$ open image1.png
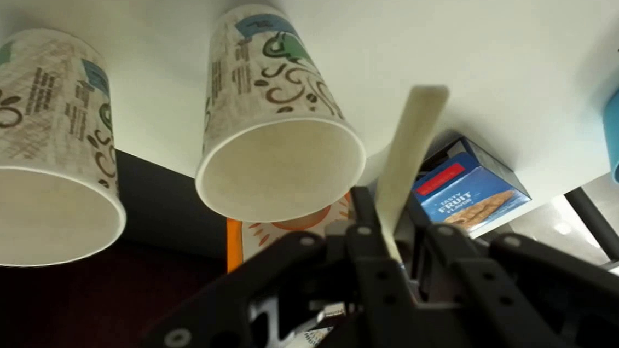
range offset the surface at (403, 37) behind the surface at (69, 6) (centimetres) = 7.1
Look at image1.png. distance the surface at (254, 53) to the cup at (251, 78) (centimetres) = 2.2
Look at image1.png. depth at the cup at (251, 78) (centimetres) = 19.9
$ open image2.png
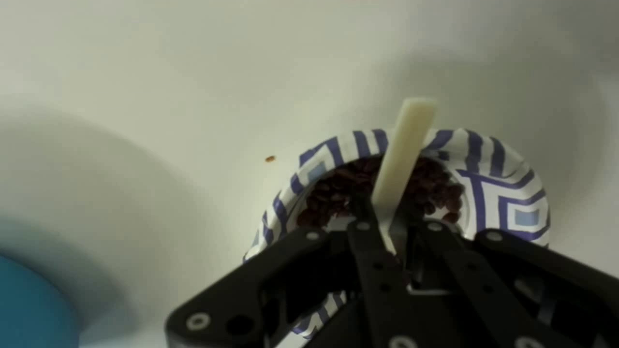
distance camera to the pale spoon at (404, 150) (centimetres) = 14.0
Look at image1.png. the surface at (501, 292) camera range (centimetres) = 9.3
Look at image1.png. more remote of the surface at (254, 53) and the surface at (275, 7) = surface at (275, 7)
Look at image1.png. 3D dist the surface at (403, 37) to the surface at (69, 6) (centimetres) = 21.3
